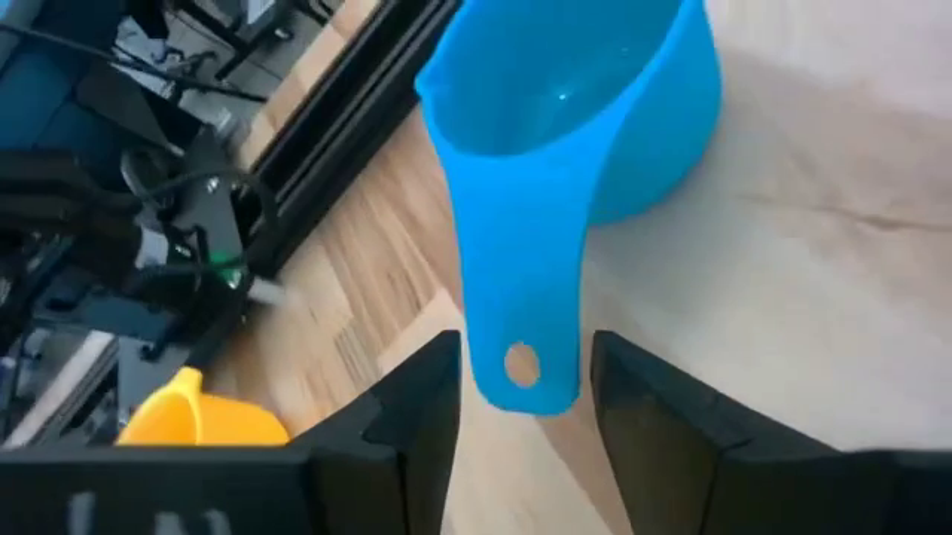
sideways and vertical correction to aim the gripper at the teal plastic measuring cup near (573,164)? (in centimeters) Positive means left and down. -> -1.0, -4.0
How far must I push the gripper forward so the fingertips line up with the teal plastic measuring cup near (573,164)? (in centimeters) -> 1.5
